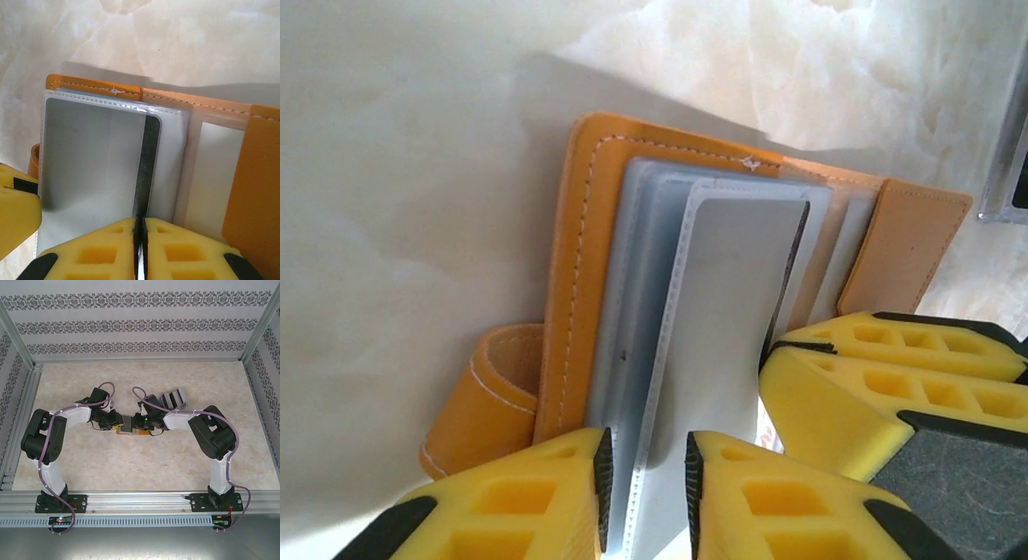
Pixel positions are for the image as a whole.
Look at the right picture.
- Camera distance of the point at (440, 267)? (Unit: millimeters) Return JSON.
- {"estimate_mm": 77}
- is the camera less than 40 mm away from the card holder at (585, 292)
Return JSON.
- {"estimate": false}
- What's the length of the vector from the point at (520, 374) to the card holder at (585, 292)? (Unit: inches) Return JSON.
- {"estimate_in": 0.8}
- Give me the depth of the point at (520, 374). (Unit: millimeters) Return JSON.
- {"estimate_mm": 86}
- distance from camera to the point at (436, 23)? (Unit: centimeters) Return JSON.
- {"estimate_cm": 6.5}
